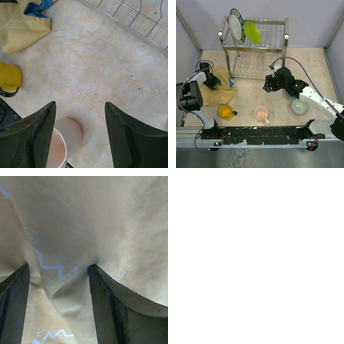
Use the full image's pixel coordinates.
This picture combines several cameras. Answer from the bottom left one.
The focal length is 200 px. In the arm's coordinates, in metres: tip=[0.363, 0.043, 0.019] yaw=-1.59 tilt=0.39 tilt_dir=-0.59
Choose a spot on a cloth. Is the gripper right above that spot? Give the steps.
Cloth: pixel (95, 189)
Going straight down, the gripper lands at: (59, 269)
Error right in the picture ~ 0.023 m
Error up in the picture ~ 0.060 m
Picture right, in the arm's axes = (cos(yaw), sin(yaw)) = (cos(-1.59), sin(-1.59)) = (-0.019, -1.000)
Picture up, in the arm's axes = (-sin(yaw), cos(yaw)) = (1.000, -0.019)
Move = error right * picture right + error up * picture up = 0.023 * (-0.019, -1.000) + 0.060 * (1.000, -0.019) = (0.060, -0.024) m
Target = tip + move = (0.363, 0.043) + (0.060, -0.024) = (0.423, 0.019) m
Distance to move = sqrt(0.060**2 + (-0.024)**2) = 0.065 m
Lined up (within 0.02 m)? 0.065 >= 0.02, so no
